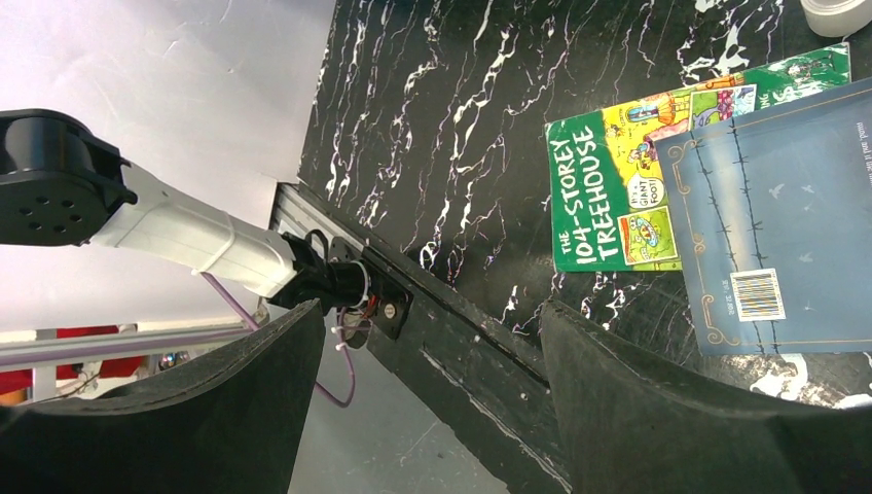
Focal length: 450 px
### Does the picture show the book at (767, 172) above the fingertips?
yes

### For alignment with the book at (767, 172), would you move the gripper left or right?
right

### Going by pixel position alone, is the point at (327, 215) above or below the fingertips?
above

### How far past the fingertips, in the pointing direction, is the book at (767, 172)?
119 millimeters

